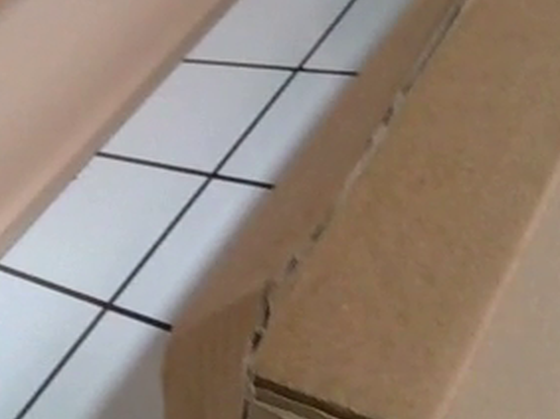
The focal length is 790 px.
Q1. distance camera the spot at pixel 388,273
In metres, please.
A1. 0.145 m from the camera.

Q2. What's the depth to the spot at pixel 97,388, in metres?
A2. About 0.360 m.

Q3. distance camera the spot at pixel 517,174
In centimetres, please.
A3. Approximately 15.5 cm.

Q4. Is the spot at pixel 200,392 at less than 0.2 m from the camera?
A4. yes

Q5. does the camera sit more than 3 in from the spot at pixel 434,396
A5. yes

